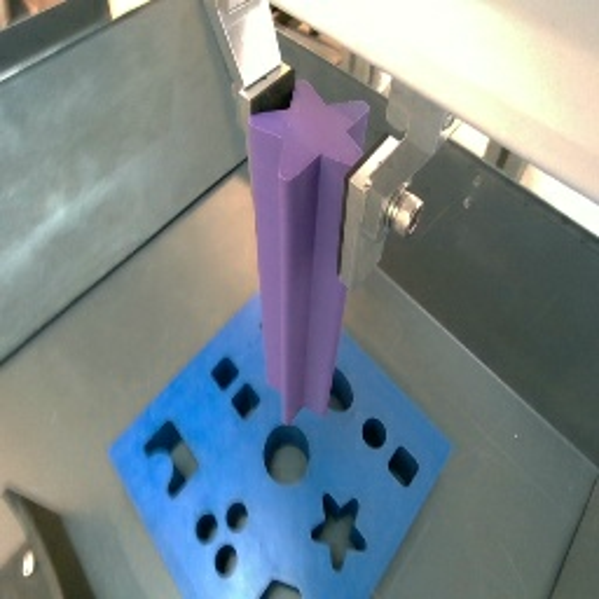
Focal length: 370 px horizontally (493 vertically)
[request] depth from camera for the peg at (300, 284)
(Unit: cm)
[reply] 15.5 cm
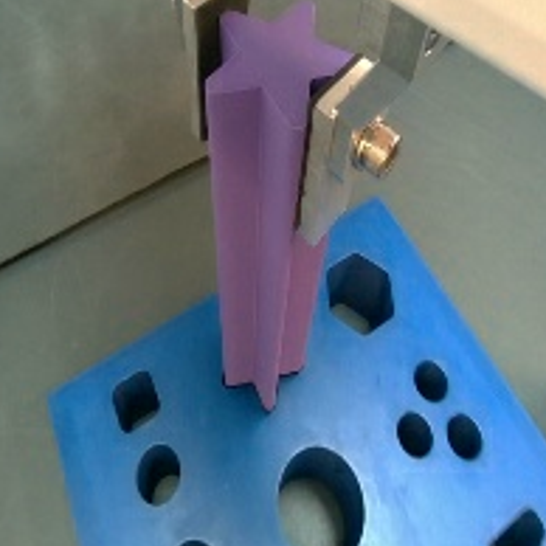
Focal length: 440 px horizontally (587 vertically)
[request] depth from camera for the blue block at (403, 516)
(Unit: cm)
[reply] 22.1 cm
